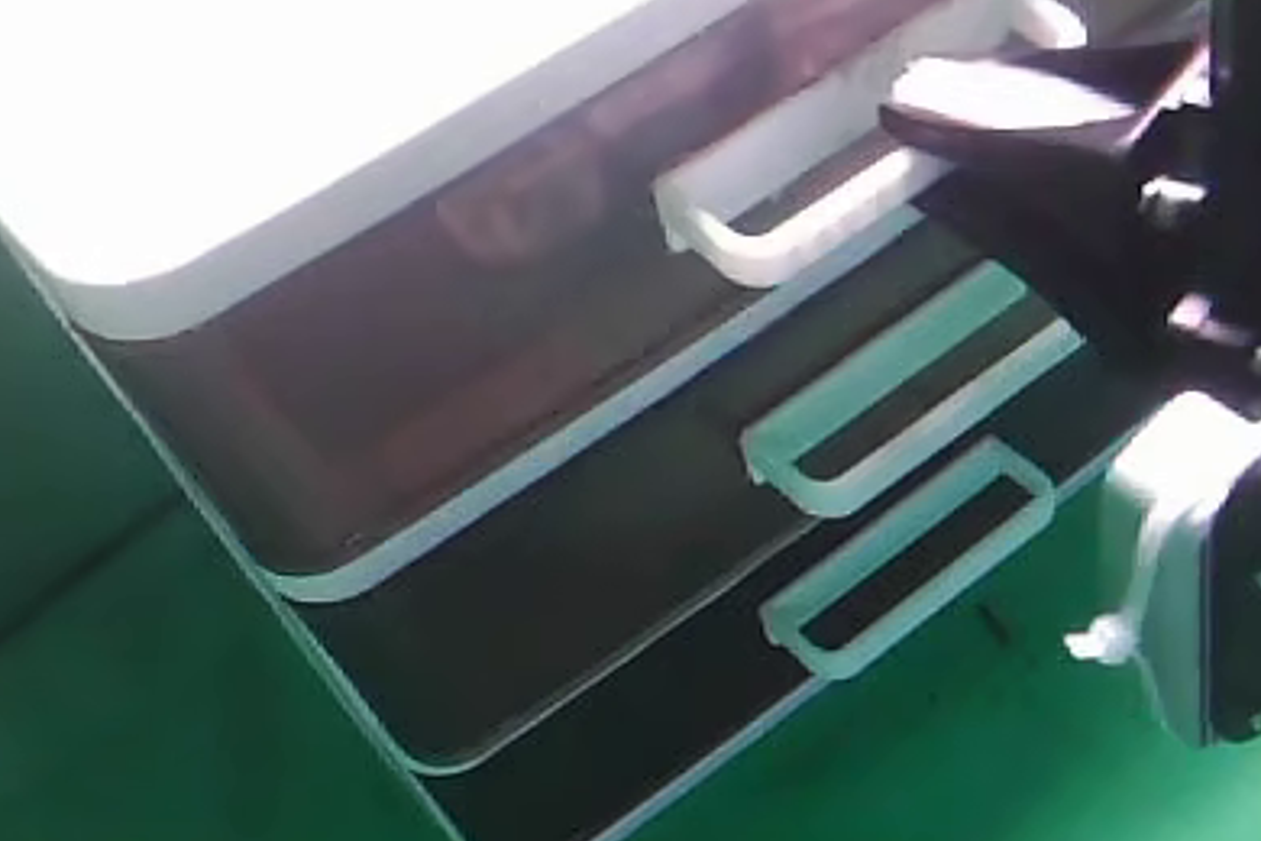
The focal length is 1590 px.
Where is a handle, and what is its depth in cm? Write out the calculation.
Position in the image: (787, 619)
Endpoints: (793, 653), (1036, 470)
Apparent span = sqrt((1036 - 793)^2 + (653 - 470)^2) = 304 px
True span: about 10.3 cm
Depth = focal length * true span / apparent span = 1590 * 10.3 / 304 = 53.9 cm
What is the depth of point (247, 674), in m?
0.60
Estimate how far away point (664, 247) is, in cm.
37.3
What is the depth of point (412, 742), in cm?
44.4
